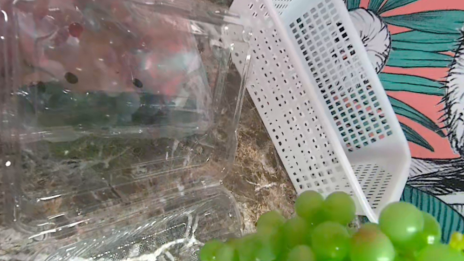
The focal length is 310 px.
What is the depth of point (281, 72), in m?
0.374
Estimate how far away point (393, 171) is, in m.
0.496
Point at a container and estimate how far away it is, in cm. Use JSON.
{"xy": [116, 198], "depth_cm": 26.6}
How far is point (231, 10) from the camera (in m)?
0.410
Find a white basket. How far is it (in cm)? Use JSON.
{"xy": [299, 8], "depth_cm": 54.9}
